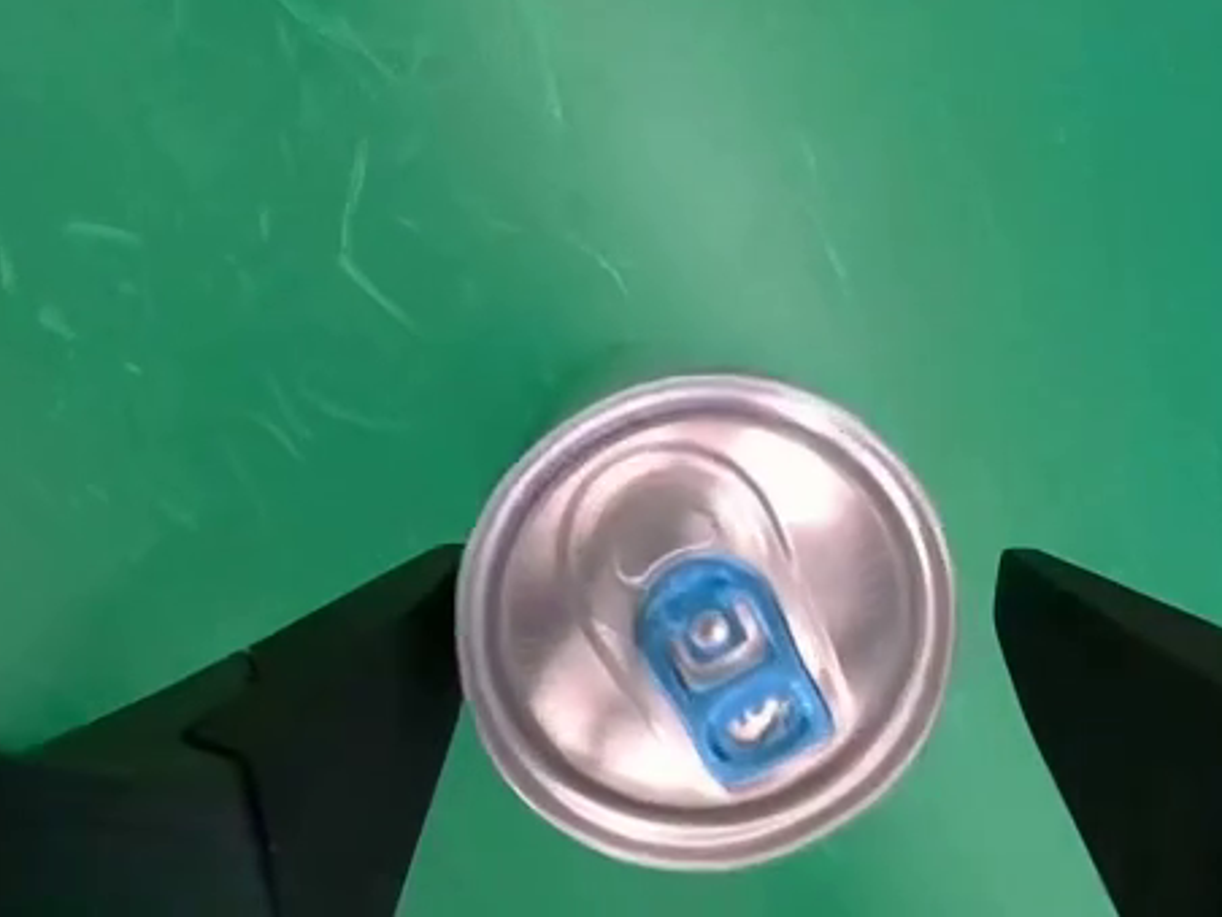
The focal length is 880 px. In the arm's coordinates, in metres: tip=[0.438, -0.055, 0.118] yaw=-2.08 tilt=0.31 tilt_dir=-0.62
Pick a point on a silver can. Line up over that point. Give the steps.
Silver can: at (706, 591)
Spot straight below the gripper: (737, 583)
Offset right in the picture ≈ -0.005 m
Offset up in the picture ≈ 0.005 m
Picture right, in the arm's axes = (cos(yaw), sin(yaw)) = (cos(-2.08), sin(-2.08)) = (-0.487, -0.873)
Picture up, in the arm's axes = (-sin(yaw), cos(yaw)) = (0.873, -0.487)
Move = offset right × picture right + offset up × picture up = -0.005 × (-0.487, -0.873) + 0.005 × (0.873, -0.487) = (0.007, 0.002) m
New position = tip + move = (0.438, -0.055) + (0.007, 0.002) = (0.445, -0.053) m
Distance to move = √(0.007² + 0.002²) = 0.007 m
Lined up to begin with (within 0.02 m)? 0.007 < 0.02, so yes
